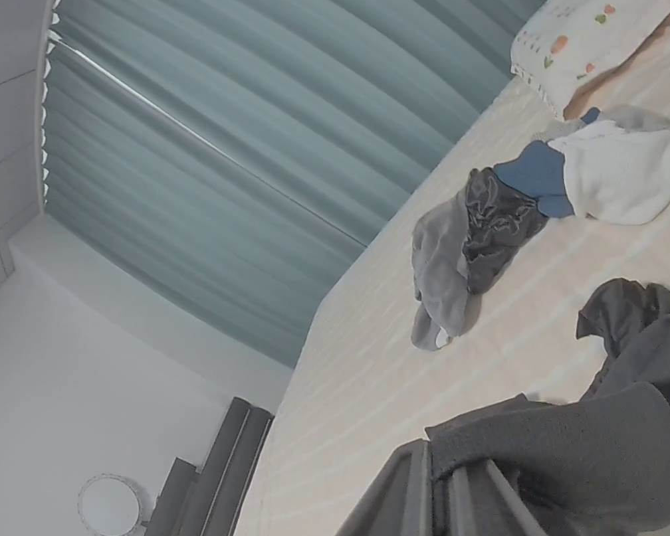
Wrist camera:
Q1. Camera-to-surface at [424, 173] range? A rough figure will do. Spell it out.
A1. One hundred sixty-seven centimetres

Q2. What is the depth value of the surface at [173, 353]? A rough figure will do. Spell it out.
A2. Two hundred eighty centimetres

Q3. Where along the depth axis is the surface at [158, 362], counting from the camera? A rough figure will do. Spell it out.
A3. Two hundred seventy-eight centimetres

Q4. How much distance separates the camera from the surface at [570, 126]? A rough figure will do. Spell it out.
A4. Thirty-eight centimetres

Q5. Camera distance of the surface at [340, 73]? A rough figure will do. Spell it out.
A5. One hundred forty-nine centimetres

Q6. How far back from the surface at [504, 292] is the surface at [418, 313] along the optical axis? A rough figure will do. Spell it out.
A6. Seventeen centimetres

